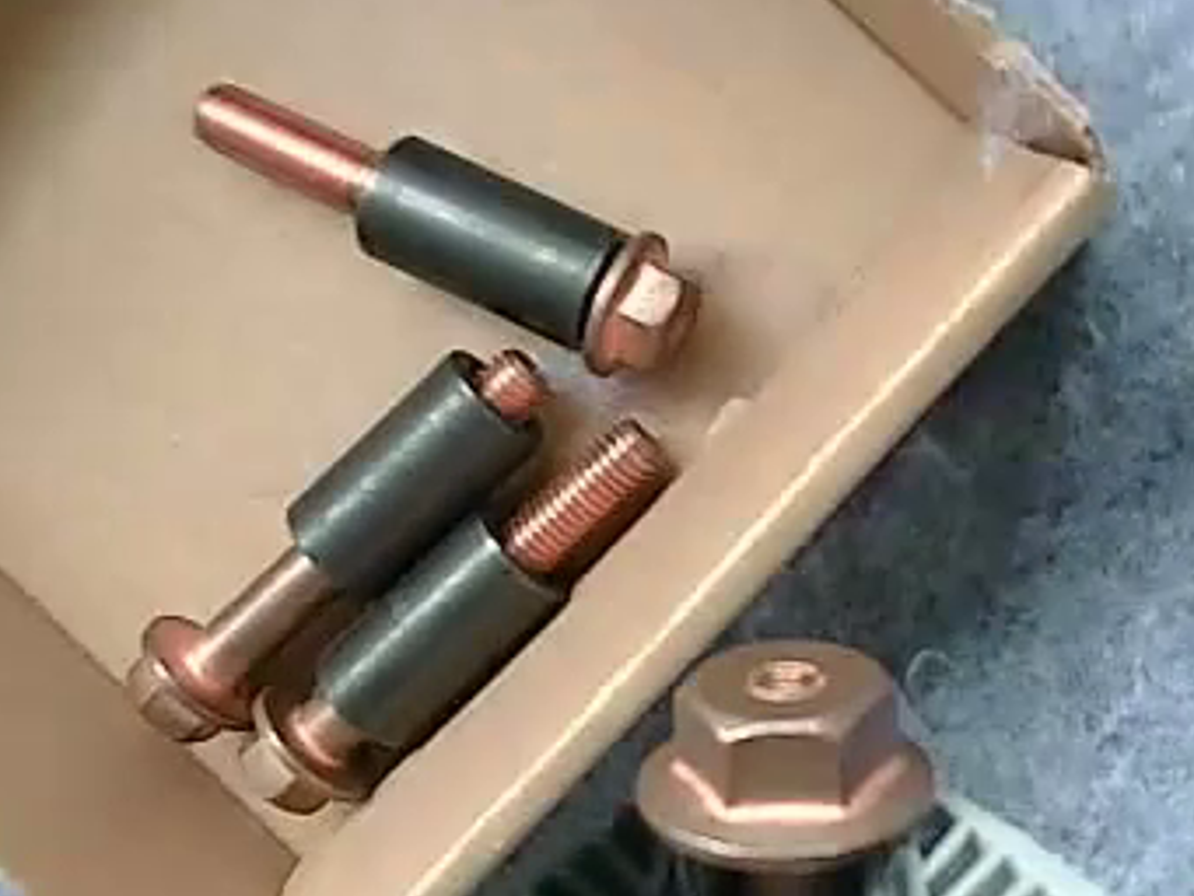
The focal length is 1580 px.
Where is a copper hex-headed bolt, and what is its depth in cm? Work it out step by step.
Pixel: (593, 285)
Opposite edges: (216, 89), (688, 335)
Apparent size = √((688 − 216)² + (335 − 89)²) = 532 px
Physical size ≈ 7.5 cm
Depth = focal length × physical size ÷ apparent size = 1580 × 7.5 ÷ 532 = 22.3 cm
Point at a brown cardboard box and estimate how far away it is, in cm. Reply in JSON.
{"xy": [40, 355], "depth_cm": 23.8}
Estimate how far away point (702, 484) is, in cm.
20.7
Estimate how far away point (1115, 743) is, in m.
0.224
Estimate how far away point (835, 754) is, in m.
0.117
